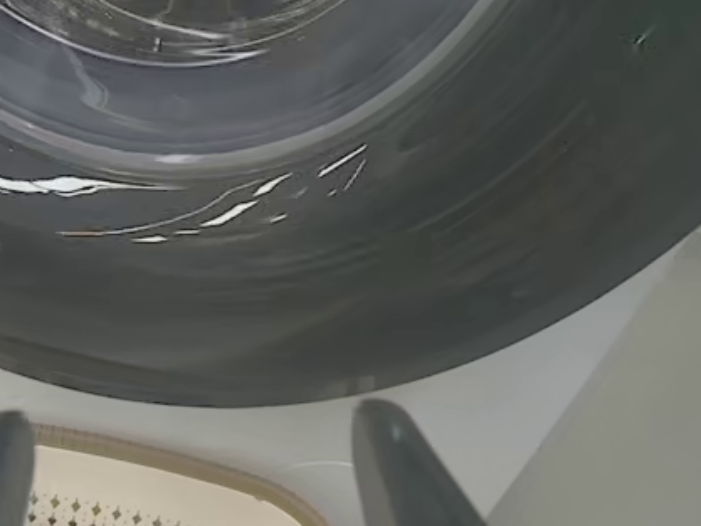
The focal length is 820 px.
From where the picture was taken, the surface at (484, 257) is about 378 millimetres away.
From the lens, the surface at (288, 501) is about 472 millimetres away.
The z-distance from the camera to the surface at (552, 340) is 474 millimetres.
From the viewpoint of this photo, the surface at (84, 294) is 379 millimetres away.
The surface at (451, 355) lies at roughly 401 millimetres from the camera.
